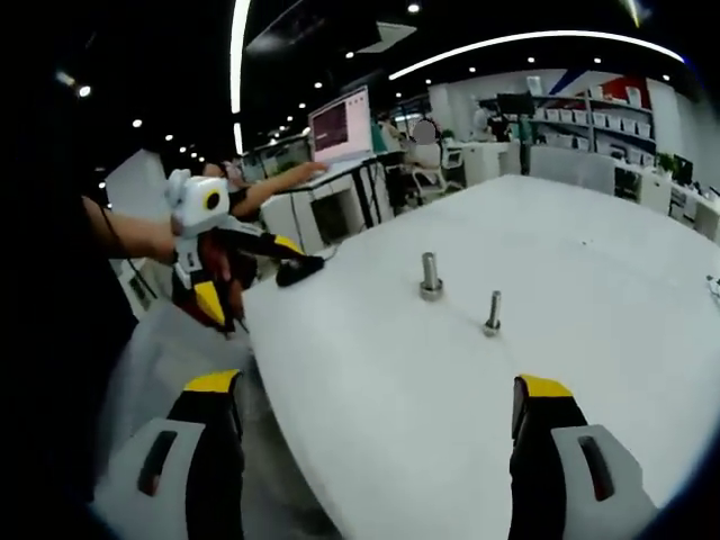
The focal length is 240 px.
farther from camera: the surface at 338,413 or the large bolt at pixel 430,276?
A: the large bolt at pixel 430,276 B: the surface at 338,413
A

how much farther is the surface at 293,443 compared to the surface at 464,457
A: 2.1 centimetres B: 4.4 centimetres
B

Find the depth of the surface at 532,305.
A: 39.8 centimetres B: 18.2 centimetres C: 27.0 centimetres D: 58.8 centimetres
C

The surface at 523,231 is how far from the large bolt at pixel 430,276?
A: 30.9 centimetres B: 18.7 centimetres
A

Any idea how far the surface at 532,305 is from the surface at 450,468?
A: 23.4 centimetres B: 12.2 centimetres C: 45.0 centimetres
A

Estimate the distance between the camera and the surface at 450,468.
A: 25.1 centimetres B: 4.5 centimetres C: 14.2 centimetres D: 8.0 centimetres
C

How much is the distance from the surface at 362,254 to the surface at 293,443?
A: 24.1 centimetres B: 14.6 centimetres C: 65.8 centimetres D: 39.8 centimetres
D

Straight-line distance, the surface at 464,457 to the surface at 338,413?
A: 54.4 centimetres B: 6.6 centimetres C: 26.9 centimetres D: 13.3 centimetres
D

